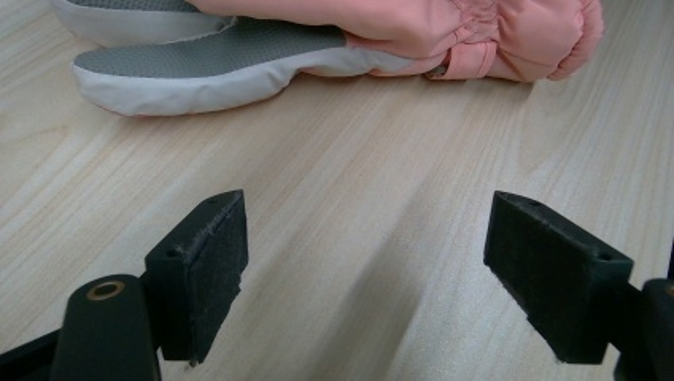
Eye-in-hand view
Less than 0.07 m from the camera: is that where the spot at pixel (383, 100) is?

no

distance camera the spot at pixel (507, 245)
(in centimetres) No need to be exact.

8 cm

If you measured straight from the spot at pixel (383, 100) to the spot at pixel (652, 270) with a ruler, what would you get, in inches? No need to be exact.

5 in

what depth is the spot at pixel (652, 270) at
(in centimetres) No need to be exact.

14 cm

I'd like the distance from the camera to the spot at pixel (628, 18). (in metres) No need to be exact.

0.21 m

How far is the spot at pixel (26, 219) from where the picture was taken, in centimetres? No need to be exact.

12 cm

